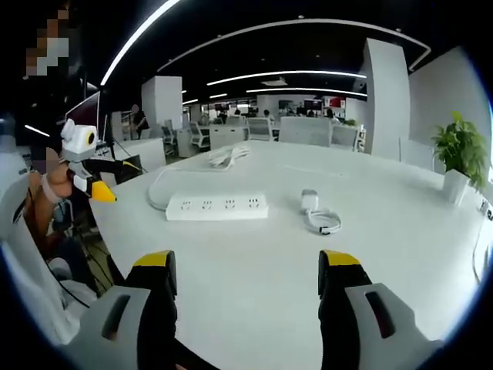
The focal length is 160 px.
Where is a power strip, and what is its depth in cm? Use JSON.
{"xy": [247, 206], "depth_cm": 30.9}
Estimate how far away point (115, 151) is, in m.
1.475
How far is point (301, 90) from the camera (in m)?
4.450
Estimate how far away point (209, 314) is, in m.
0.134
